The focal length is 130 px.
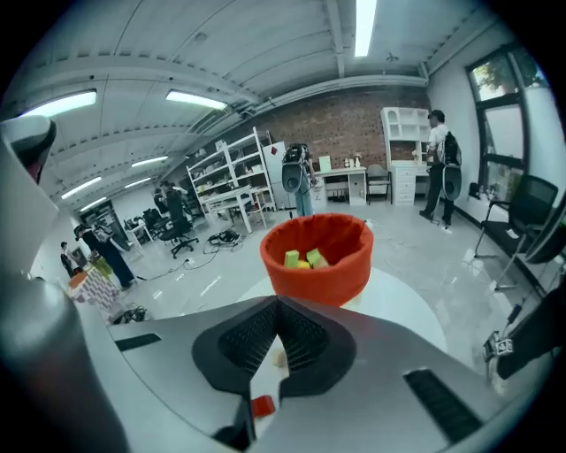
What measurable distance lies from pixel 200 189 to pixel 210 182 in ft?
1.418

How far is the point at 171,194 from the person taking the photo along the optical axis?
2.130 meters

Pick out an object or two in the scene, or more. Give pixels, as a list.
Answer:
- container [317, 256]

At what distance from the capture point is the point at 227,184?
3389 millimetres

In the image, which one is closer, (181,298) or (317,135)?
(181,298)

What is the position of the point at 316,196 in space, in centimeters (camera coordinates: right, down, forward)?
(76.0, -69.1, 269.3)

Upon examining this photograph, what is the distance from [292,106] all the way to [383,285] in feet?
11.694

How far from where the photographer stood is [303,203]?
2251mm

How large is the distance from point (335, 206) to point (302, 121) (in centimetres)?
202.0

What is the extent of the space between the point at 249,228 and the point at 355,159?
2.559m

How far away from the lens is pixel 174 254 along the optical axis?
2128 millimetres

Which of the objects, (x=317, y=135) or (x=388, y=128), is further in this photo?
(x=317, y=135)

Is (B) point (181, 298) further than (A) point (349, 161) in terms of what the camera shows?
No

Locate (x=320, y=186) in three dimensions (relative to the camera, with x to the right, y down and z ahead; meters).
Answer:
(0.826, -0.884, 2.568)

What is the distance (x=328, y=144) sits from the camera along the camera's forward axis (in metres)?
2.503

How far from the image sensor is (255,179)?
3461mm

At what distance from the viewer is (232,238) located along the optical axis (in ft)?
7.121

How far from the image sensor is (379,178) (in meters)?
2.266
